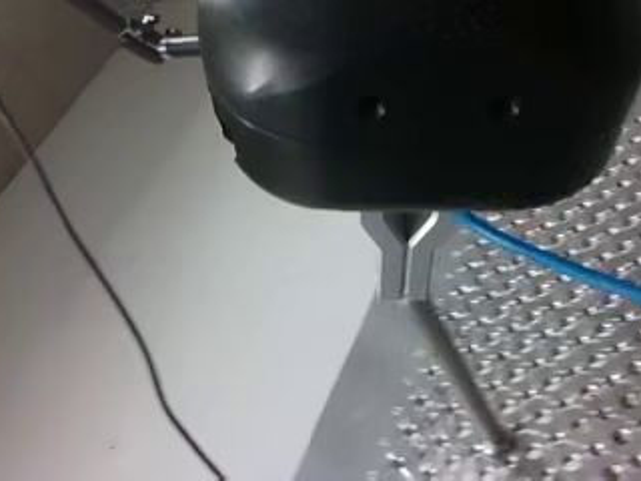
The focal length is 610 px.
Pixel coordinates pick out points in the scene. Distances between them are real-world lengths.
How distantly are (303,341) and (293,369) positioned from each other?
0.064 metres

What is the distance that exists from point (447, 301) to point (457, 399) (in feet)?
0.229

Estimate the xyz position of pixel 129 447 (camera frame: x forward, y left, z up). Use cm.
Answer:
(137.6, 42.5, -46.2)

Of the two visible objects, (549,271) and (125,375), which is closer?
(549,271)

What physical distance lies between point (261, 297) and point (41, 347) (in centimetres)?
73.1

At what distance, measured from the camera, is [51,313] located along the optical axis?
181.2cm

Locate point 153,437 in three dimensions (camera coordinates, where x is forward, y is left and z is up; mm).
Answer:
(1363, 369, -437)

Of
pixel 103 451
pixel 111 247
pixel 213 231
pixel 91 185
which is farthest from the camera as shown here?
pixel 91 185

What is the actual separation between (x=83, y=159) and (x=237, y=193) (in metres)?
0.813

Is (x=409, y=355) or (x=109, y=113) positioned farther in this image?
(x=109, y=113)

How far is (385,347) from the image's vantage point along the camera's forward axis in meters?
0.397

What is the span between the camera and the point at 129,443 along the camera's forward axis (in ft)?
4.542

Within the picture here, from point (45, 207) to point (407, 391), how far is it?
6.841 ft

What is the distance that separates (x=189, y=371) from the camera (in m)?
1.380

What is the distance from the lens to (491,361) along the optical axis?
0.359m

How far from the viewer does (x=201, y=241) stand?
164.7 cm

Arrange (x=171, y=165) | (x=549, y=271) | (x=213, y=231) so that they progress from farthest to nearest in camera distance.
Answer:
(x=171, y=165), (x=213, y=231), (x=549, y=271)

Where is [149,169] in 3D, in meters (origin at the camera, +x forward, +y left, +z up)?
(2.002, 0.547, 0.227)

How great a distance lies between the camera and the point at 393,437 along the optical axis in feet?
1.171

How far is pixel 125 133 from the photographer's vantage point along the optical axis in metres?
2.221

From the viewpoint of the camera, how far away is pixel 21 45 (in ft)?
7.900

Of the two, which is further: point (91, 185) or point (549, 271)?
point (91, 185)

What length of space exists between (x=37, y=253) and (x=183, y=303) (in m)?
0.772
